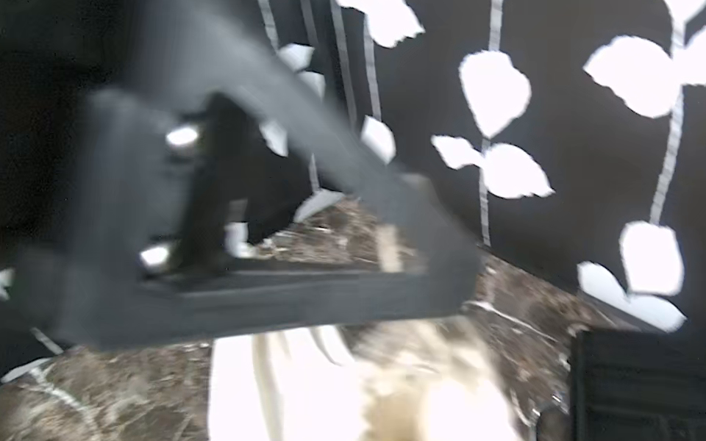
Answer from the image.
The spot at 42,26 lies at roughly 80 mm from the camera.
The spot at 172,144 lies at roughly 96 mm from the camera.
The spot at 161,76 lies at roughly 94 mm from the camera.
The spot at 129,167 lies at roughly 96 mm from the camera.
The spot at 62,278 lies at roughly 99 mm from the camera.
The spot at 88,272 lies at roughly 98 mm from the camera.
